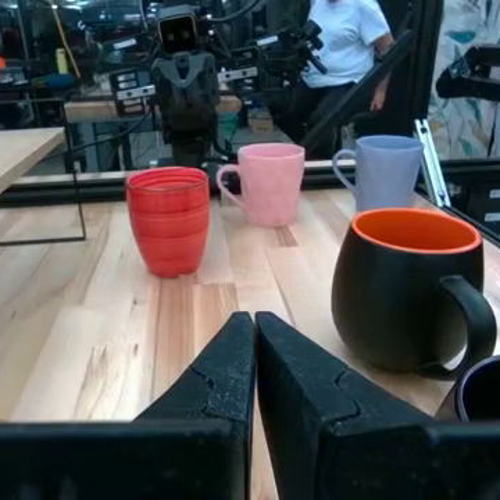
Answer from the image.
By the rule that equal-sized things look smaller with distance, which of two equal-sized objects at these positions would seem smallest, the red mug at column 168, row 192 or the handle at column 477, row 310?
the red mug
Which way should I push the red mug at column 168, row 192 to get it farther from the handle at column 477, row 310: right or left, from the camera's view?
left
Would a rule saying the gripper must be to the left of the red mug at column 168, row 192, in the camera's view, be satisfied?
no
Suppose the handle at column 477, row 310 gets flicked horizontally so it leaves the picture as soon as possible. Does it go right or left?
right
